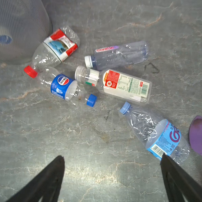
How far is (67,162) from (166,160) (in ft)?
0.98

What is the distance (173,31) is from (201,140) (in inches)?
13.11

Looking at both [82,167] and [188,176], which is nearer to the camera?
[188,176]

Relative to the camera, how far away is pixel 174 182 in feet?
0.23

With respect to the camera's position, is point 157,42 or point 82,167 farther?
point 157,42

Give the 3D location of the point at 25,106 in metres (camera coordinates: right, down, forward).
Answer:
(-0.214, 0.014, 0.351)

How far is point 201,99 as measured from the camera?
32.2 cm

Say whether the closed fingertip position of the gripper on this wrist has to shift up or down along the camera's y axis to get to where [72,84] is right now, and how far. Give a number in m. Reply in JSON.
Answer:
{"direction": "up", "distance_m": 0.088}

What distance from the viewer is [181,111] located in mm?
320

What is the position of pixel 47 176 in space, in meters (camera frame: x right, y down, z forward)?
(-0.036, 0.048, 0.083)

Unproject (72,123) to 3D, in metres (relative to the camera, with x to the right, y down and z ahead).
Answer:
(-0.079, 0.060, 0.335)

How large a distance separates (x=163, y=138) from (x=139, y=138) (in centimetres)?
5.6

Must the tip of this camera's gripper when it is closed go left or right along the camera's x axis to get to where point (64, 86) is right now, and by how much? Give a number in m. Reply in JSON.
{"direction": "left", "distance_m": 0.098}

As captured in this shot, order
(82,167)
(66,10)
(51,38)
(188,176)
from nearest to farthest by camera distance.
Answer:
(188,176) → (82,167) → (51,38) → (66,10)

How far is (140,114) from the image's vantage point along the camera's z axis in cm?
27.5

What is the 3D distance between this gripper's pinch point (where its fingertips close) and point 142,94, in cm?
21.0

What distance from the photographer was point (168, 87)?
333 millimetres

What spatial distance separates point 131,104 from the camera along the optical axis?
0.33 m

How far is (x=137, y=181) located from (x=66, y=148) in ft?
0.69

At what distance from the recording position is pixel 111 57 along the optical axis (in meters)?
0.31

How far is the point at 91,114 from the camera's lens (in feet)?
1.10

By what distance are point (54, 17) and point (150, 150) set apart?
0.48m

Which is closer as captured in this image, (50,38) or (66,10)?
(50,38)

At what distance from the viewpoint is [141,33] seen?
0.36 m

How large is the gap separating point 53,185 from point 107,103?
258 mm

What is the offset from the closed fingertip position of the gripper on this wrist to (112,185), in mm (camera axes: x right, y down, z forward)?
(24, 162, 210)

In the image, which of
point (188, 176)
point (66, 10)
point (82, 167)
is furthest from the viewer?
point (66, 10)
